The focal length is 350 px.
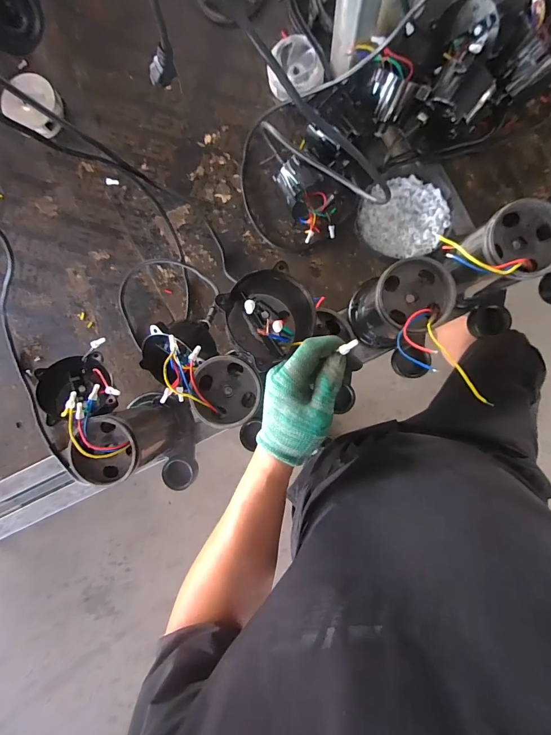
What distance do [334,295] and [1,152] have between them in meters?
0.631

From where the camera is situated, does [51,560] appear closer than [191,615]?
No

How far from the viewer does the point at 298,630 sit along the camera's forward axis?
0.229 meters

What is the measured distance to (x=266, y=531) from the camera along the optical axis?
379mm

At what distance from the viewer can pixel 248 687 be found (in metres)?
0.220

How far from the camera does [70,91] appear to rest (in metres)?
0.624

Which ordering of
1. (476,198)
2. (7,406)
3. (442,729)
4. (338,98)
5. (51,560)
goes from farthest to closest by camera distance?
(51,560)
(7,406)
(476,198)
(338,98)
(442,729)

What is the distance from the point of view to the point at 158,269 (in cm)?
62.9

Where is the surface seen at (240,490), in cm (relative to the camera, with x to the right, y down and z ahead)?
(-3.8, 13.5, 38.0)

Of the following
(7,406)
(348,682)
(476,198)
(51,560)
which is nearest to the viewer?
(348,682)

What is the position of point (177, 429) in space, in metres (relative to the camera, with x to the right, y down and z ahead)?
(-0.170, 0.108, 0.602)

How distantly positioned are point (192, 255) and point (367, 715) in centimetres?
61.9

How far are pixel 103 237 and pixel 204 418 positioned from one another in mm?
425

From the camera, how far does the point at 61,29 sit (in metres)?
0.614

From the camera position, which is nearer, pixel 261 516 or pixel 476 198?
pixel 261 516

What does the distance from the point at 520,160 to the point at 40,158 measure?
32.16 inches

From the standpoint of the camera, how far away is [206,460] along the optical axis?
4.928 feet

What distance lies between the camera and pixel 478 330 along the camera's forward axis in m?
0.563

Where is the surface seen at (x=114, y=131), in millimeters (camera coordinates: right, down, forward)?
(-288, -423, 622)

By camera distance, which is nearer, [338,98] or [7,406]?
[338,98]

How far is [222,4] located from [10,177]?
0.474 m

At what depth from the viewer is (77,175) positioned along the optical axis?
24.81 inches

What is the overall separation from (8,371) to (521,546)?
0.840 metres
